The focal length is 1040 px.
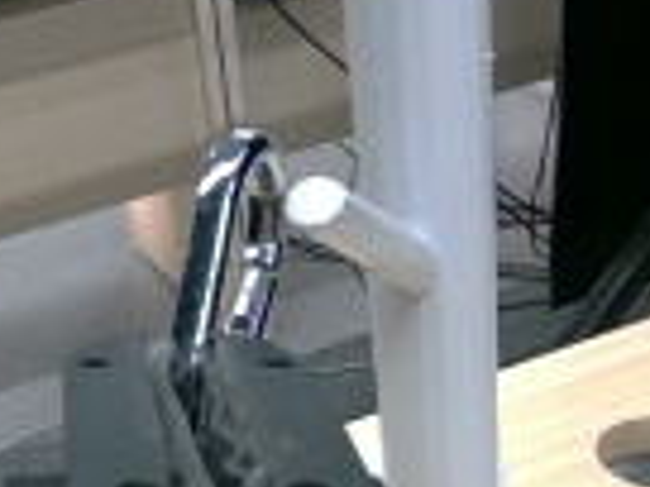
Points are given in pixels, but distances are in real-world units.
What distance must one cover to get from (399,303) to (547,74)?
156.9cm

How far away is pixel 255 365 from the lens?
10.2 centimetres

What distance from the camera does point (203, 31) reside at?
54.90 inches

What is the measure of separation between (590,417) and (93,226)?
1813 mm

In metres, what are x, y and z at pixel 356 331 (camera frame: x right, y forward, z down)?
(0.044, 1.704, 0.143)

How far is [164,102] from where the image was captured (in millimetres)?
1407

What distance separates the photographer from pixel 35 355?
5.591 ft

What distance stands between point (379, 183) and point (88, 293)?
1795 mm

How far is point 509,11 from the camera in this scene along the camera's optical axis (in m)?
1.608

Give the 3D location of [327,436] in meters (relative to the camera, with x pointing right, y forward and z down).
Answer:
(0.000, 0.089, 0.016)

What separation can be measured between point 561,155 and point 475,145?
1.261m

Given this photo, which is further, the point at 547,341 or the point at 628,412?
the point at 547,341

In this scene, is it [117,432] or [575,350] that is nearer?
[117,432]

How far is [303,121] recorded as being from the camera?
151.2cm

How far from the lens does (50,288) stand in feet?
6.297

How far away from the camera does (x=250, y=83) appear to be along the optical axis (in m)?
1.455

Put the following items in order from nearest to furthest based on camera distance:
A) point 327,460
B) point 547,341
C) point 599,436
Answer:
point 327,460 → point 599,436 → point 547,341
